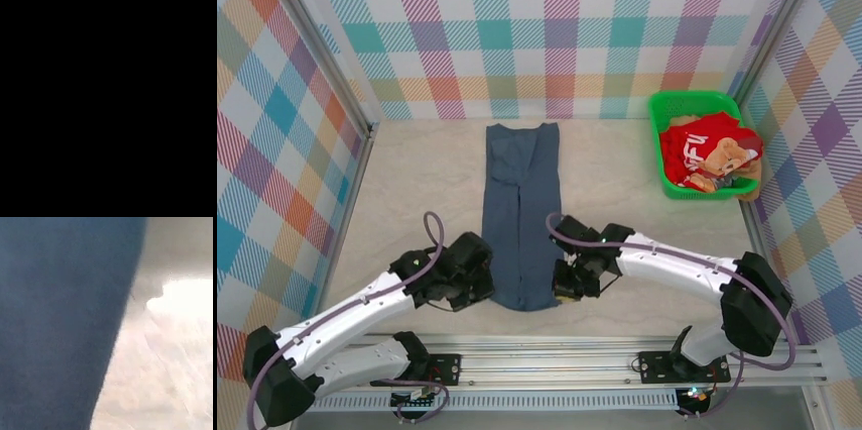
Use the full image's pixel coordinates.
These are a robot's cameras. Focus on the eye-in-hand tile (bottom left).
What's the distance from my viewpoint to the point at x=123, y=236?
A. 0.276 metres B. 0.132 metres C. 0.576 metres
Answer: B.
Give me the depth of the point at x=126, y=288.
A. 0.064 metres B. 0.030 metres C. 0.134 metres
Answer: C.
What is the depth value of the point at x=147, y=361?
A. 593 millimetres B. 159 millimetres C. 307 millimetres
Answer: B.
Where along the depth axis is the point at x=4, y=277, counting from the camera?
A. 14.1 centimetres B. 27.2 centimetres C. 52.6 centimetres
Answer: A.
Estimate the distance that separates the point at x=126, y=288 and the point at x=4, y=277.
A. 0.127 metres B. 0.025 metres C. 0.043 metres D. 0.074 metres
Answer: C.
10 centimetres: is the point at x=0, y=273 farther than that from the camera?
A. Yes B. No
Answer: A.
